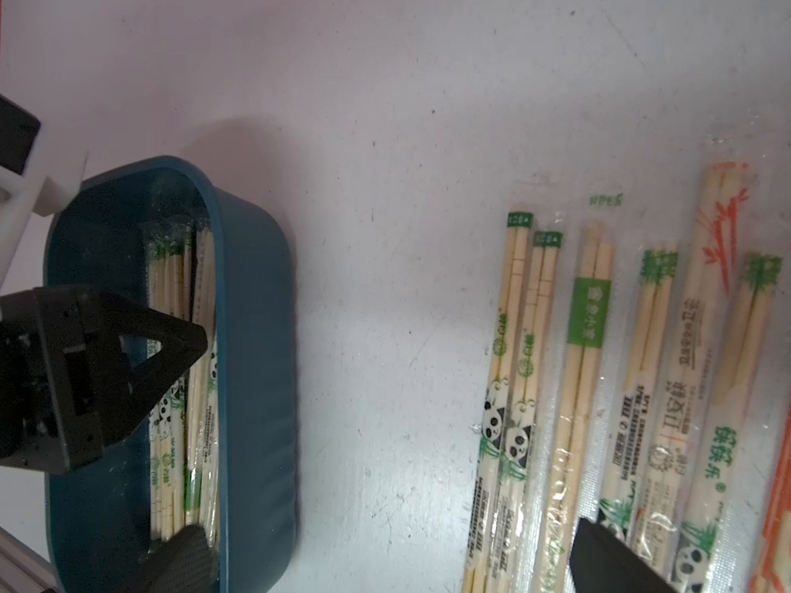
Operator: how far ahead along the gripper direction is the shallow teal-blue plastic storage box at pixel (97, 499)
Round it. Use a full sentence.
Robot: The axial distance from the jaws to the shallow teal-blue plastic storage box at pixel (97, 499) is 0.13 m.
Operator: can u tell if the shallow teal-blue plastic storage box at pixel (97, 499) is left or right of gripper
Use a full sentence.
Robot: To grasp the shallow teal-blue plastic storage box at pixel (97, 499), the jaws have to slide left.
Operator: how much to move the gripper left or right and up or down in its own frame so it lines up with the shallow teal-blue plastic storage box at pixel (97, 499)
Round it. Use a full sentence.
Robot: The sideways and vertical offset from the gripper's axis to the shallow teal-blue plastic storage box at pixel (97, 499) is 0.21 m to the left and 0.14 m down.
